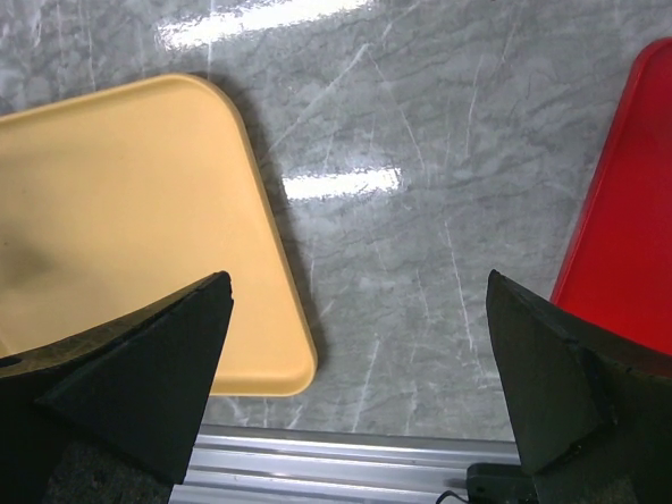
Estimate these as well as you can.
- lateral delta fingertips to the yellow tray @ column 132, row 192
a) left: 0.15 meters
b) right: 0.15 meters
- a
- What is the remaining forward travel for the fingers to reach the yellow tray?
a) 0.12 meters
b) 0.24 meters
- a
